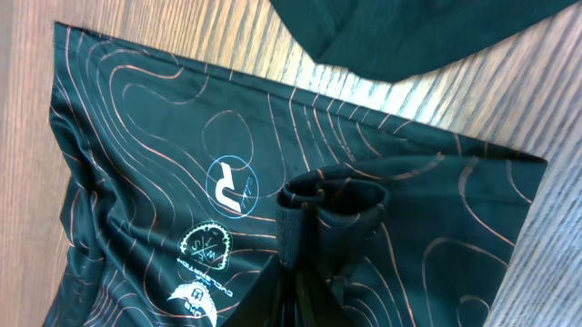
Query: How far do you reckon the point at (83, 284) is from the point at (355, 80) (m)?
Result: about 0.317 m
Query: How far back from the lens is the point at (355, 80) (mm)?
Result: about 168 mm
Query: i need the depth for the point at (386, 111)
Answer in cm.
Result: about 16.3 cm
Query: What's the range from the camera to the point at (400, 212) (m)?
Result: about 0.163 m
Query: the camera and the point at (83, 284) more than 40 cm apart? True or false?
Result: false
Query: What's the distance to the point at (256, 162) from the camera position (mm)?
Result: about 199 mm
